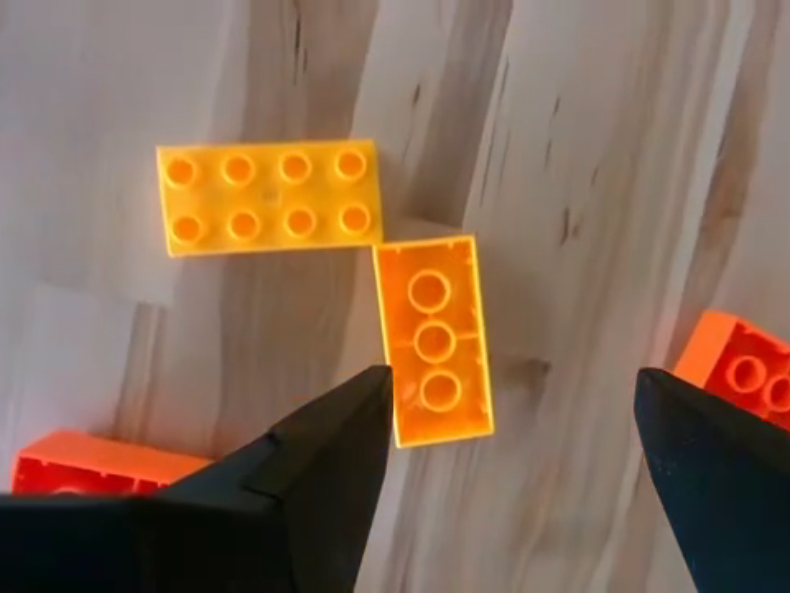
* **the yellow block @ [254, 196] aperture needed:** 31 millimetres
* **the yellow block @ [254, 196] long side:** 62 millimetres
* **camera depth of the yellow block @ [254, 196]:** 158 millimetres
